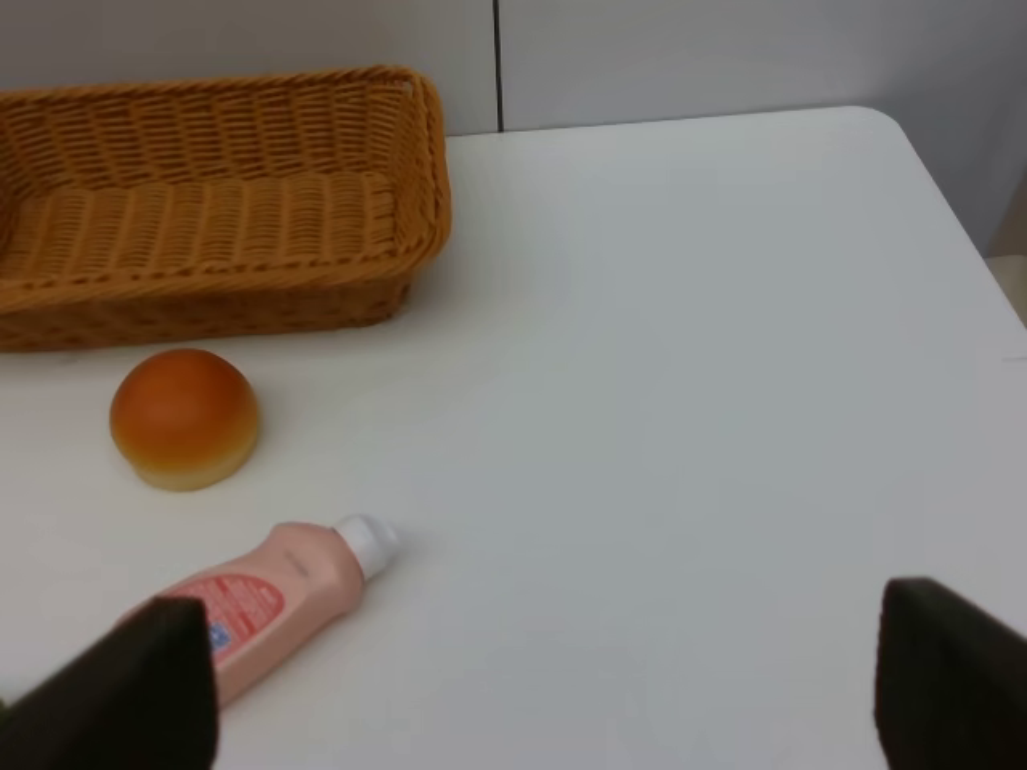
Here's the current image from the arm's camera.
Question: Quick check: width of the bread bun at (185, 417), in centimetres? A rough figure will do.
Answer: 7 cm.

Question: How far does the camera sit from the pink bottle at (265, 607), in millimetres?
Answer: 390 mm.

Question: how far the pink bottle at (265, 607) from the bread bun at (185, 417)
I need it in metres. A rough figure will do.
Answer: 0.11 m.

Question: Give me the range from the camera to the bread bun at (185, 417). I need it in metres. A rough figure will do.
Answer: 0.45 m.

